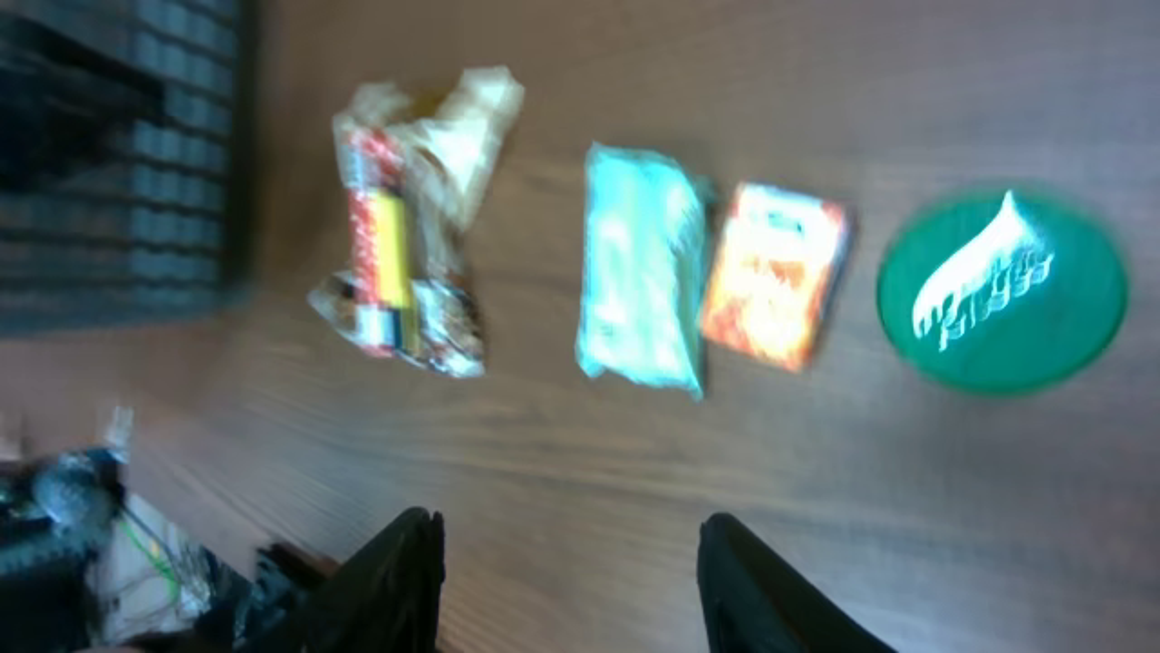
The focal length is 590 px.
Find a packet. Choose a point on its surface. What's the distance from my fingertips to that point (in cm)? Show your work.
Where the fingertips would meet: at (573, 540), depth: about 9.5 cm
Packet: at (787, 229), depth: about 27.5 cm
Forward = object depth - fingertip depth = 27.5 - 9.5 = 18.0 cm
Right of the fingertips: about 10.0 cm
Down from the fingertips: about -7.9 cm
Distance = sqrt(forward^2 + right^2 + down^2) = sqrt(18.0^2 + 10.0^2 + (-7.9)^2) = 22.1 cm
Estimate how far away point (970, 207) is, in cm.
18.4
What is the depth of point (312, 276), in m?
0.547
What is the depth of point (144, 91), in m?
0.361
